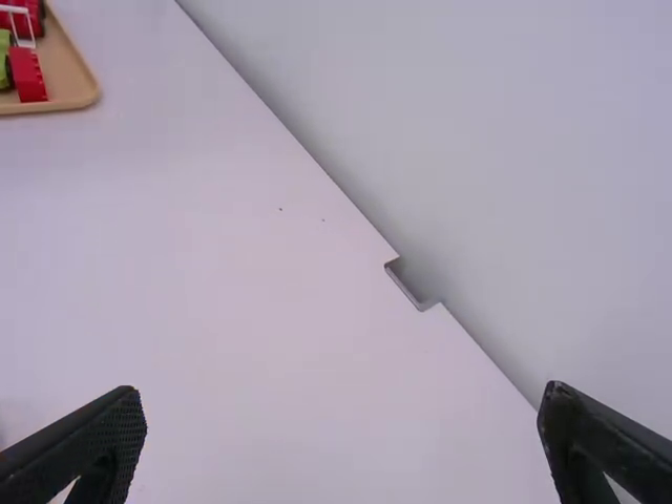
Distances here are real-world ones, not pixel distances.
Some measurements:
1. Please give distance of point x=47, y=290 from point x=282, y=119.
38.0 centimeters
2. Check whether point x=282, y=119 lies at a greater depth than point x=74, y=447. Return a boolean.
True
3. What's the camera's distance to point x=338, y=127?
50.8 centimeters
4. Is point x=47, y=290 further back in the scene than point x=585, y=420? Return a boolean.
True
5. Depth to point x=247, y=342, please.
33.9 centimeters
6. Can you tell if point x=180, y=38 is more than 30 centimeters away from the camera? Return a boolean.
True
